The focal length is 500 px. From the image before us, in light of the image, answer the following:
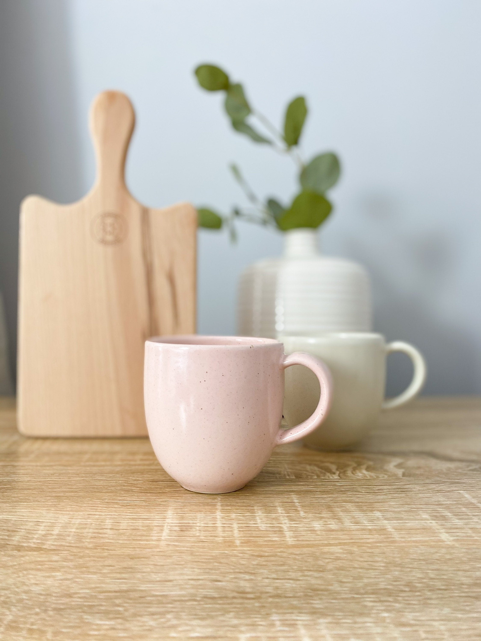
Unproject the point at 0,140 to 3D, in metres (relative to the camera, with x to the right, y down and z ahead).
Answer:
(-0.44, -0.33, 0.91)

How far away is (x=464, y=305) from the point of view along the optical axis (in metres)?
0.98

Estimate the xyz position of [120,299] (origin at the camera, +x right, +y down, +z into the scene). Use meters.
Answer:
(-0.14, -0.02, 0.58)

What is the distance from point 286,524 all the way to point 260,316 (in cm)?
40

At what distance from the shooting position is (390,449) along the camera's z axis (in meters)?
0.55

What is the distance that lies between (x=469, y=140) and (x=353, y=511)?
0.84m

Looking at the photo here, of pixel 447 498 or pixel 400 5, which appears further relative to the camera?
pixel 400 5

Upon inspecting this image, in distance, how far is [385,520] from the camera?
1.20 ft

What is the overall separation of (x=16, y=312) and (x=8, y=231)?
0.15 metres

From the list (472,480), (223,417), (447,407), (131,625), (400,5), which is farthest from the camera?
(400,5)

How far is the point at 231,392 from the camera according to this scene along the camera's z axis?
386 mm

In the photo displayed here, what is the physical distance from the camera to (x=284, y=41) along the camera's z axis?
3.07 ft

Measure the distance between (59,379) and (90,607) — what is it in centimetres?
34

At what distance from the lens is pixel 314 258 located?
730mm

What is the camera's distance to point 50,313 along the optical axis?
571 millimetres

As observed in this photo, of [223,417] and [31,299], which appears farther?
[31,299]

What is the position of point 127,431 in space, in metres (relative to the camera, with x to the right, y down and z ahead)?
(-0.13, 0.13, 0.57)

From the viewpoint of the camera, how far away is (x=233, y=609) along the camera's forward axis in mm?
266

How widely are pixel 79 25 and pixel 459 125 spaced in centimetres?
73

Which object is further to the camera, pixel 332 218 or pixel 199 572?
pixel 332 218

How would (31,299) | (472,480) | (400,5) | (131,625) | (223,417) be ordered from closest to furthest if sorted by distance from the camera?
1. (131,625)
2. (223,417)
3. (472,480)
4. (31,299)
5. (400,5)

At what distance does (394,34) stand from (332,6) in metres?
0.13

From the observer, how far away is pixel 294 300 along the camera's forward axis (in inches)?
27.6
